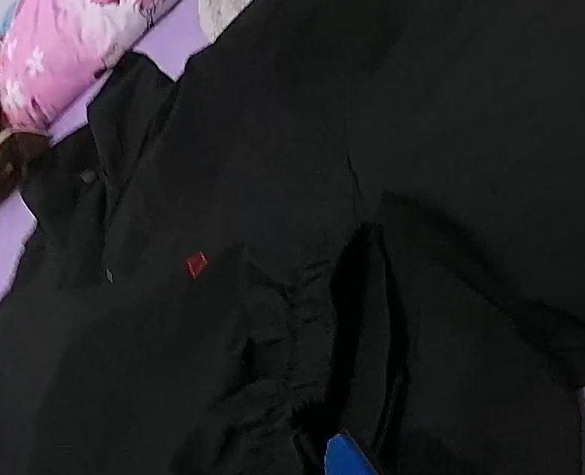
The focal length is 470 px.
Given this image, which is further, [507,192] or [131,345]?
[131,345]

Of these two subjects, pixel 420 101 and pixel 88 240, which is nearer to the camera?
pixel 420 101

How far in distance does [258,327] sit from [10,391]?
284 mm

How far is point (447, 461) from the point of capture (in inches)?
4.84

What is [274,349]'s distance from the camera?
0.185 meters

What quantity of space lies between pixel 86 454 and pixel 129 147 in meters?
0.244

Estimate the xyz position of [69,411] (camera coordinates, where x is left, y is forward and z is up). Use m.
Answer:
(0.141, 0.260, -0.112)

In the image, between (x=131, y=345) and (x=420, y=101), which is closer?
(x=420, y=101)

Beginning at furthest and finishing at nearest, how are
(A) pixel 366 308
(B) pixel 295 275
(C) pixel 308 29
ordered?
(C) pixel 308 29, (B) pixel 295 275, (A) pixel 366 308

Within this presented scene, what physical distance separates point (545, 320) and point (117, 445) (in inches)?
8.67

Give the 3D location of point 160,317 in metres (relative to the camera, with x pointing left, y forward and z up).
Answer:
(0.075, 0.255, -0.045)

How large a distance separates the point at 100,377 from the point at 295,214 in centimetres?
16.3

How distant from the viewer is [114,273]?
0.331 metres

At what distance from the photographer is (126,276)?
12.41 inches

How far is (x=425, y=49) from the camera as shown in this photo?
18.2 centimetres

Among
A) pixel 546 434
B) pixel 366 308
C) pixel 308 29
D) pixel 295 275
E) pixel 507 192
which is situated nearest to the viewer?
pixel 546 434

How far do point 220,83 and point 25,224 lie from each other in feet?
1.588

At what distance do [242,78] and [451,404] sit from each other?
22.1cm

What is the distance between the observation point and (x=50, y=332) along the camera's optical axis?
33.8cm

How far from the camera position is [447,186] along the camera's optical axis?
0.150m

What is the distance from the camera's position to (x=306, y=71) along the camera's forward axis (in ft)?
0.799

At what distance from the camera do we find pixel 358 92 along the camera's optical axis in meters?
0.211

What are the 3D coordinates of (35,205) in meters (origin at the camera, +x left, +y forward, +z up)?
(0.253, 0.417, 0.039)
